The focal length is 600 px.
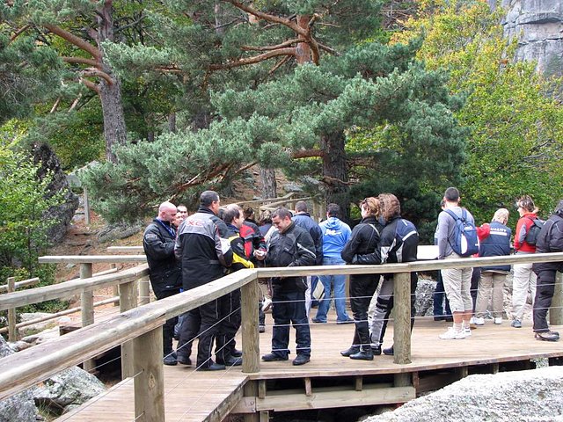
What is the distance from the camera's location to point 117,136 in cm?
2027

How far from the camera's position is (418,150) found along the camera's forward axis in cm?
1288

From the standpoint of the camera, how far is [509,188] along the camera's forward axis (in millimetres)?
16062

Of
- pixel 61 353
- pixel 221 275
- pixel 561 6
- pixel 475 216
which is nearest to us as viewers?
pixel 61 353

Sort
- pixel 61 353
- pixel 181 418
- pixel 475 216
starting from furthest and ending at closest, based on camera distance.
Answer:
pixel 475 216, pixel 181 418, pixel 61 353

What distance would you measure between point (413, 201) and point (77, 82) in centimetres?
1186

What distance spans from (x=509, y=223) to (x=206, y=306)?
13686 mm

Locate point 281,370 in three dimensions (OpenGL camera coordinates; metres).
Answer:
(0.00, -1.49, -5.58)

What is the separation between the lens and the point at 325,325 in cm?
813

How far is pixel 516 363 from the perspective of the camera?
6.64m

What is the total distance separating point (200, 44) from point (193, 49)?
18 cm

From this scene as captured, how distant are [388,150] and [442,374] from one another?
8290 millimetres

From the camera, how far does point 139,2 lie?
887 inches

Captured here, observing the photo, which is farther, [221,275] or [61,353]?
[221,275]

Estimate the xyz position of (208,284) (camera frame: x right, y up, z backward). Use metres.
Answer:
(-0.56, -0.57, -4.62)

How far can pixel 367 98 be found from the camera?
10.7 m

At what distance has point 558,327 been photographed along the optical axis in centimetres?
764

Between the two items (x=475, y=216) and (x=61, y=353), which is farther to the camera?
(x=475, y=216)

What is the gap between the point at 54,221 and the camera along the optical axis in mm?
18422

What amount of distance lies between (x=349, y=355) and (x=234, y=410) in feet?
4.53

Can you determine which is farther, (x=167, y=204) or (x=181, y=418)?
(x=167, y=204)

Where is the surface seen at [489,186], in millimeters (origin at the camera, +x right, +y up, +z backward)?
(5542, 644, -15977)

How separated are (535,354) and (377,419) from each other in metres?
3.37
